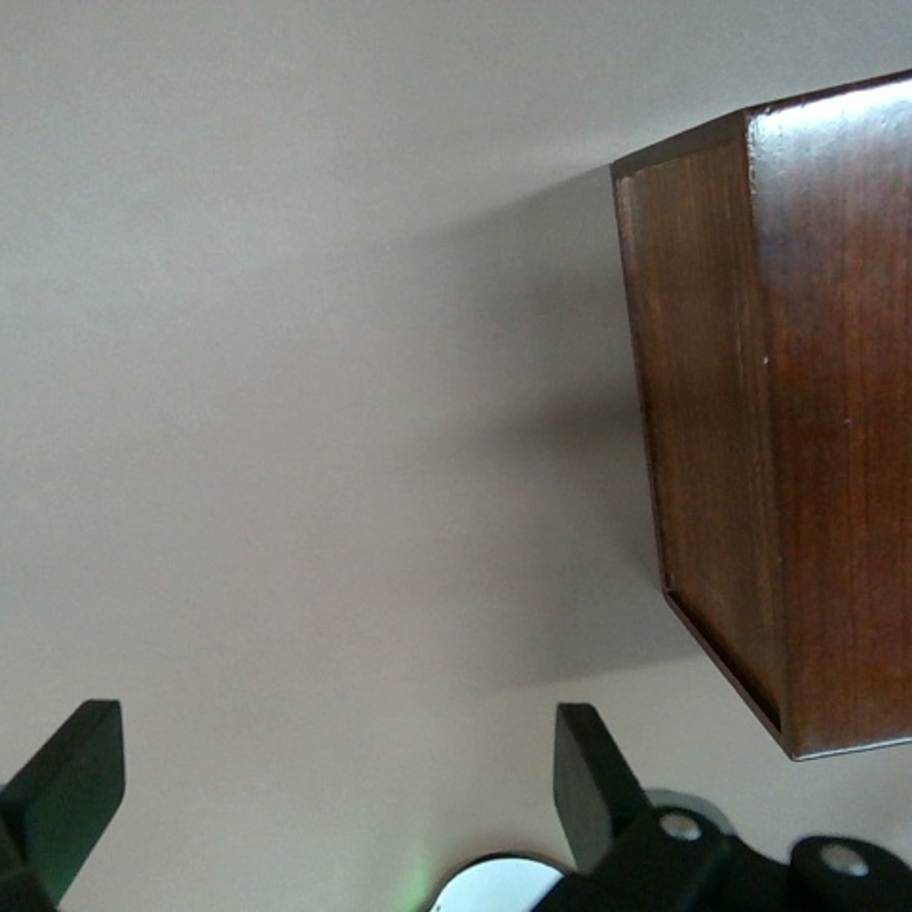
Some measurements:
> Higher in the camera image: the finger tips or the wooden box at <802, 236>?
The wooden box at <802, 236>
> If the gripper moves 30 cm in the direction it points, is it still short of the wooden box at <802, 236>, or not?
No
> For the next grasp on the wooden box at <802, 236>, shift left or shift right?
right
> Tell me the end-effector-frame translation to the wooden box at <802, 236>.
20.2 cm right, 15.1 cm up, 18.6 cm forward
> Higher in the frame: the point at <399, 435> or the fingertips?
The point at <399, 435>
